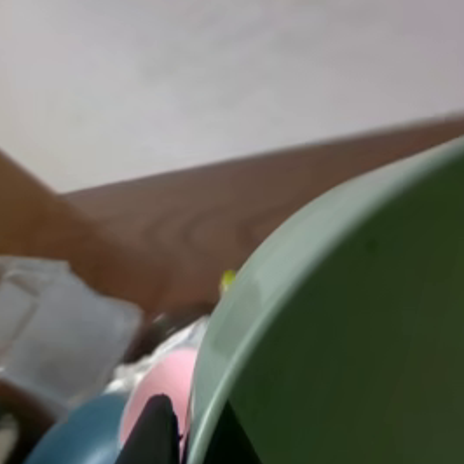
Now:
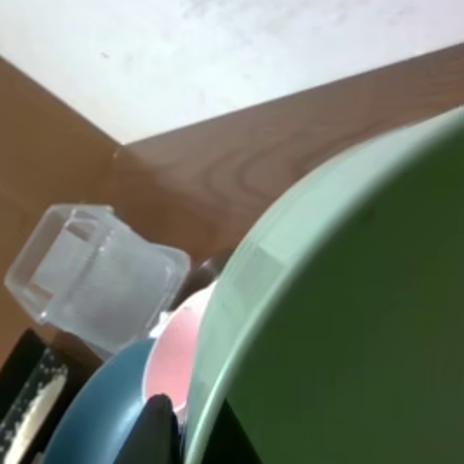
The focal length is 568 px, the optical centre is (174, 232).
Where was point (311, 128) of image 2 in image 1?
[254, 192]
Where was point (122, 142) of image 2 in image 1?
[58, 192]
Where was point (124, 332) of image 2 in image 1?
[75, 385]
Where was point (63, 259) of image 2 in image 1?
[6, 311]
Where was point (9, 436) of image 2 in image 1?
out of view
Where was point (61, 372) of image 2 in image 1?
[8, 425]
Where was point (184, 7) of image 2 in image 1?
[137, 76]
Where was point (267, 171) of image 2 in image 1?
[214, 231]
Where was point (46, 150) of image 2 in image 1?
out of view
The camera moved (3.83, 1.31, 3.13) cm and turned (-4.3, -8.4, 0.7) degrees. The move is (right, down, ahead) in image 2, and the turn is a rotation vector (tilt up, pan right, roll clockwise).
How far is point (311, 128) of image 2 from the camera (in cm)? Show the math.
In image 1: (254, 192)
Lens distortion: small
Without the rotation = (254, 192) rotated by (4.3, 8.4, -0.7) degrees = (342, 145)
Shift in x = 342 - 311 = 31 px
Pixels from centre = 342 - 174 = 168 px
Depth = (focal length * move right - pixels from centre * move ahead) / shift = (568 * 3.83 - 168 * 3.13) / 31 = (2175.44 - 525.84) / 31 = 1649.6 / 31 = 53.2 cm
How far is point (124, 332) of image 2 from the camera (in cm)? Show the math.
In image 1: (75, 385)
Lens distortion: small
Without the rotation = (75, 385) rotated by (4.3, 8.4, -0.7) degrees = (162, 339)
Shift in x = 162 - 124 = 38 px
Pixels from centre = 162 - 174 = -12 px
Depth = (focal length * move right - pixels from centre * move ahead) / shift = (568 * 3.83 - (-12) * 3.13) / 38 = (2175.44 - (-37.56)) / 38 = 2213 / 38 = 58.2 cm
